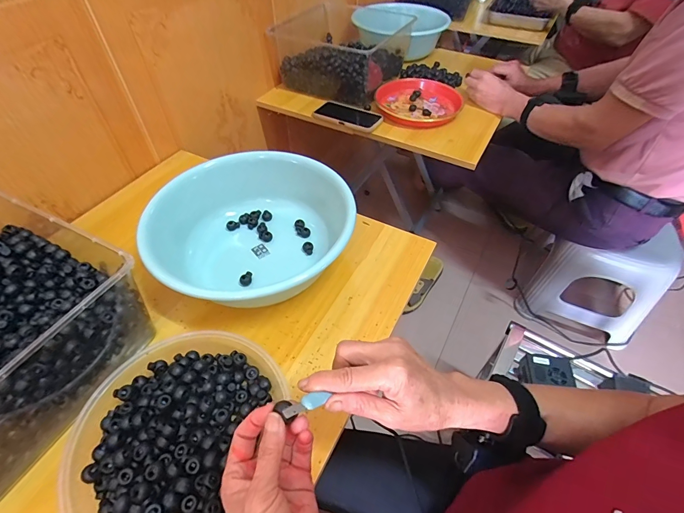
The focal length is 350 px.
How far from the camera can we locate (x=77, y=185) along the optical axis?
0.627 m

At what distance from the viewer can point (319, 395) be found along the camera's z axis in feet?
0.928

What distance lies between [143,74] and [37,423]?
0.591 metres

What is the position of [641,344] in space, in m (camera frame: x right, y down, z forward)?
(1.223, 0.361, 1.443)

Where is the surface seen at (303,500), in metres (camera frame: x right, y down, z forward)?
(-0.029, 0.186, 0.270)

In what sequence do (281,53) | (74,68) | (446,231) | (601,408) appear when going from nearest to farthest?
1. (601,408)
2. (74,68)
3. (281,53)
4. (446,231)

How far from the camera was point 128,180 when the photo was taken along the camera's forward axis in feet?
2.291

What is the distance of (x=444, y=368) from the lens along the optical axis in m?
0.950

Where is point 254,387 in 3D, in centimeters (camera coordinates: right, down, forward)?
(-10.4, 15.7, 42.3)

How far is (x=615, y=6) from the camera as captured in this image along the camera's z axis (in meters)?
1.064

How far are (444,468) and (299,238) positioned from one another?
38.5 cm

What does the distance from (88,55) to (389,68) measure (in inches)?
25.74

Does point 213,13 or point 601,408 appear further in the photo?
point 213,13

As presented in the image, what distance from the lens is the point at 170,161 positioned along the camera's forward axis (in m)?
0.773

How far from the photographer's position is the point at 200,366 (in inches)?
16.91

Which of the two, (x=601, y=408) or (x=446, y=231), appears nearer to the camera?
(x=601, y=408)

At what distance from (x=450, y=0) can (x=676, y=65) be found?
0.785 m

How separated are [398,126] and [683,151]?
21.00 inches

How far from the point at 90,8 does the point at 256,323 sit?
21.65 inches

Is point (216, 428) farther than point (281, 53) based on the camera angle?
No

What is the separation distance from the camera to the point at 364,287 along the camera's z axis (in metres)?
0.538

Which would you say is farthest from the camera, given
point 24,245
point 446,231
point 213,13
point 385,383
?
point 446,231

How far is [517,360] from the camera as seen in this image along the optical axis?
65.8cm
